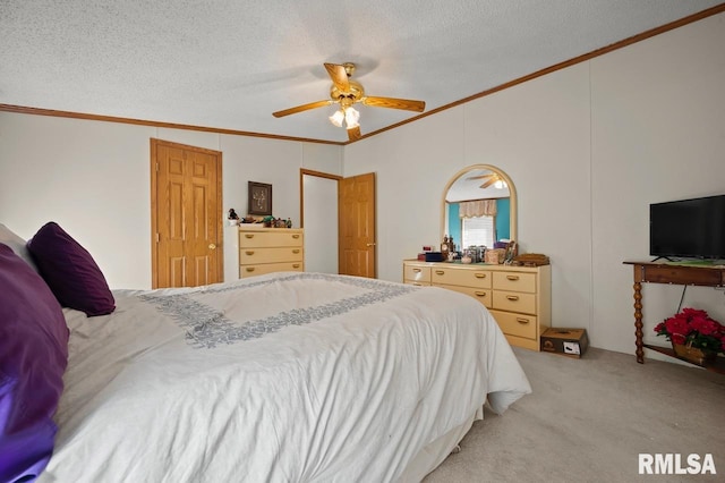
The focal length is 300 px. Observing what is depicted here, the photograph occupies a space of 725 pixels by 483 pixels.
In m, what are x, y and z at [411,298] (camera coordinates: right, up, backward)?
(0.26, -0.30, -1.56)

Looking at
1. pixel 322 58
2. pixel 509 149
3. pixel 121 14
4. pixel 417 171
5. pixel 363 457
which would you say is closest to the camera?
pixel 363 457

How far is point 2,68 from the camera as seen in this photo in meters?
2.50

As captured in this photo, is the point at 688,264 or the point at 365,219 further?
the point at 365,219

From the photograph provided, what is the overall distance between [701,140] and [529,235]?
4.67 feet

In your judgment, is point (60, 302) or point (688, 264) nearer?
point (60, 302)

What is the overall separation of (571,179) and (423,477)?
2927 mm

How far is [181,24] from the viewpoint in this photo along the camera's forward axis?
215 cm

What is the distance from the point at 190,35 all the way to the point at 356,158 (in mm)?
3095

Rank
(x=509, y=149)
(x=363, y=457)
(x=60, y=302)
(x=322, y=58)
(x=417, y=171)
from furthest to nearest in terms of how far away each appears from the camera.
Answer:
(x=417, y=171) → (x=509, y=149) → (x=322, y=58) → (x=60, y=302) → (x=363, y=457)

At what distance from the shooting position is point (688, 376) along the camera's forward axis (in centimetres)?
221

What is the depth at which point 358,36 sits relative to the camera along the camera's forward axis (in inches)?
92.3

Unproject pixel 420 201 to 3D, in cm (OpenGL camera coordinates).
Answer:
(82, 57, -423)

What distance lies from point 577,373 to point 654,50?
2.75 metres

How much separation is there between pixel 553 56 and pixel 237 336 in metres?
3.47

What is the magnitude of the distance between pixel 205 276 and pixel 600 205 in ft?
14.8

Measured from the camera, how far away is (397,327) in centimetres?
122

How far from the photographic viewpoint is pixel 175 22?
2.12 meters

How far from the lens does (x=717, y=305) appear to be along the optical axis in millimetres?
2277

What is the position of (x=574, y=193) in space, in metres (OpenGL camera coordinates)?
(2.07, 0.47, -2.93)

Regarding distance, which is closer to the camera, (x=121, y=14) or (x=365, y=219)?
(x=121, y=14)

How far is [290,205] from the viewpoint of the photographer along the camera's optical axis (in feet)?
15.5

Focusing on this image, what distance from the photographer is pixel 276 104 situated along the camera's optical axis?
349 centimetres
